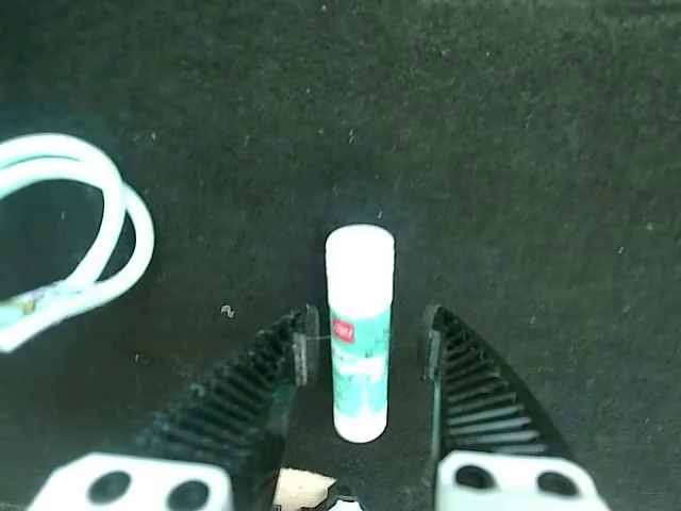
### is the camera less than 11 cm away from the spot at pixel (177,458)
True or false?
True

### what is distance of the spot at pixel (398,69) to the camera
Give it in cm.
14.3

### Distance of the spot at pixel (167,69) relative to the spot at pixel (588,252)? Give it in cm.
15.2

